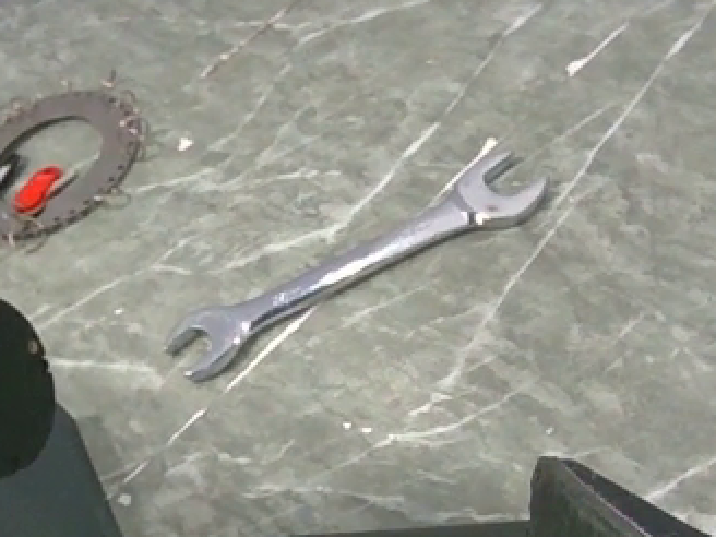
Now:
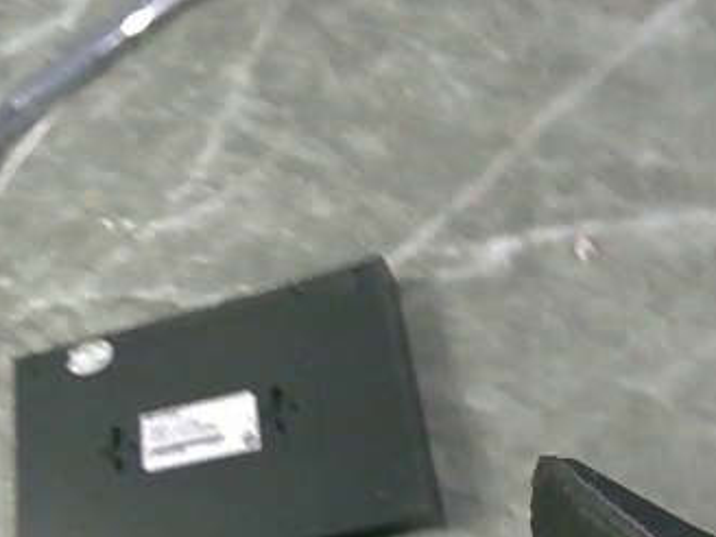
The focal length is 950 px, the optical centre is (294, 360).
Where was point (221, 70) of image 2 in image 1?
[470, 305]
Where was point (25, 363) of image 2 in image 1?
out of view
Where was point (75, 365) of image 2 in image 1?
out of view
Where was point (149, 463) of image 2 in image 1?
out of view
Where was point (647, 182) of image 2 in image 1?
out of view
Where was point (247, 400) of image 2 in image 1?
out of view
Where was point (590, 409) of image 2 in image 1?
out of view
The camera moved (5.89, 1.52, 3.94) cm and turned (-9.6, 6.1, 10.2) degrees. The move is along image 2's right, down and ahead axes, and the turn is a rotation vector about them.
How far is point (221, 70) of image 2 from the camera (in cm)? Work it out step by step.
Match in image 1: (470, 305)
Lens distortion: small
Corrected for the turn = (470, 305) rotated by (9.6, -6.1, -10.2) degrees = (344, 123)
Disparity in x = 344 - 221 = 123 px
Pixels from centre = 344 - 294 = 50 px
Depth = (focal length * move right - pixels from centre * move ahead) / disparity = (950 * 5.89 - 50 * 3.94) / 123 = (5595.5 - 197) / 123 = 5398.5 / 123 = 43.9 cm
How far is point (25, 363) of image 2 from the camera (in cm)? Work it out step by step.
Match in image 1: out of view, so can't triangulate
Depth ~ 38.9 cm
